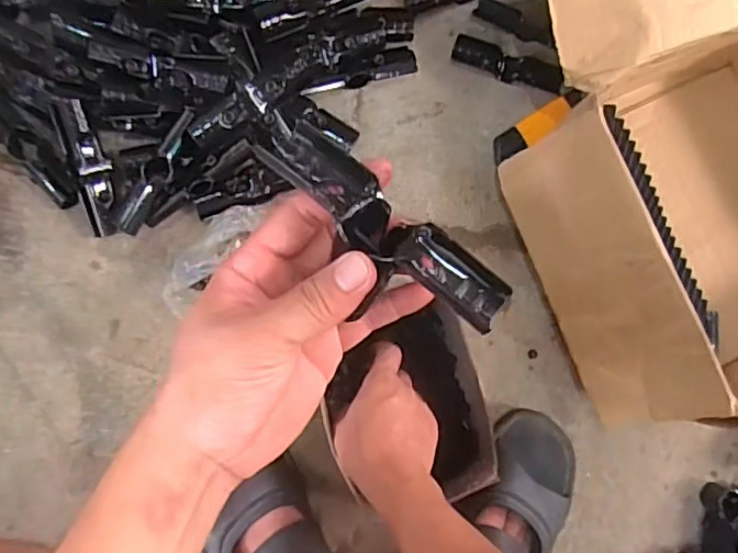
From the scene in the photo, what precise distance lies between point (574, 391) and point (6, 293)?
59.2cm

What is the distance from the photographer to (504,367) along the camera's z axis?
0.684 metres

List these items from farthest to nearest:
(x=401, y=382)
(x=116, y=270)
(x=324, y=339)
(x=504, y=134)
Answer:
(x=504, y=134)
(x=116, y=270)
(x=401, y=382)
(x=324, y=339)

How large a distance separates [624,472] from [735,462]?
134mm

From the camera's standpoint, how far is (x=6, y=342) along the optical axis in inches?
24.34

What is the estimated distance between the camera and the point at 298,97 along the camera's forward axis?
2.168 feet

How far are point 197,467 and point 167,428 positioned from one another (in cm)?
2.3

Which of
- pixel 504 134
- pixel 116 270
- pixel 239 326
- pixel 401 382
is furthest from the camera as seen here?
pixel 504 134

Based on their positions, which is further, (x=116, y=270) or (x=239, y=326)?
(x=116, y=270)

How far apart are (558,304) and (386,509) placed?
29.7 cm

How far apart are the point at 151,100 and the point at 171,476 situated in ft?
1.454

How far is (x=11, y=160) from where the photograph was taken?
0.646 metres

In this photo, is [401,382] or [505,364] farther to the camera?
[505,364]

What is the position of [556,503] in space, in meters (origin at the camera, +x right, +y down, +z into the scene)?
(0.185, 0.224, 0.628)

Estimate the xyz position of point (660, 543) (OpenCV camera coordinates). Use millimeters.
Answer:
(316, 290, 687)

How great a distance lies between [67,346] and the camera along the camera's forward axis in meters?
0.629

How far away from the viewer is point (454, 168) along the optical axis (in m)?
0.706

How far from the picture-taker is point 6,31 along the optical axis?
0.622 m

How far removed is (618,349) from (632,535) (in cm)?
21.5

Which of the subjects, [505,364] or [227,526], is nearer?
[227,526]

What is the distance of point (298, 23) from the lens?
66.1 centimetres

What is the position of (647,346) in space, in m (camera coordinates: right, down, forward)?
(0.268, 0.067, 0.611)

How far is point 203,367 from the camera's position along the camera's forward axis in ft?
0.923
